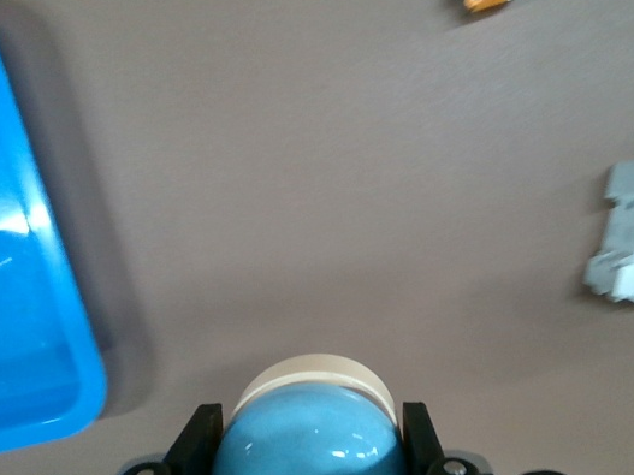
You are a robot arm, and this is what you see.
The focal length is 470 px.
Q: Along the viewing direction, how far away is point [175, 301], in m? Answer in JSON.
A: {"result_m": 0.297}
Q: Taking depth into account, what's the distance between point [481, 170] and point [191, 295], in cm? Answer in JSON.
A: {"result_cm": 19.3}
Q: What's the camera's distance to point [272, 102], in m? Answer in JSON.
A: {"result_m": 0.278}
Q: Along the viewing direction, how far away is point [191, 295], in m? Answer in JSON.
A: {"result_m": 0.296}
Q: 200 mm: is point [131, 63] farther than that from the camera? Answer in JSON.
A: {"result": true}
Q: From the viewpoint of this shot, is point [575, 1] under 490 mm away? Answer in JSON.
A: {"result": true}
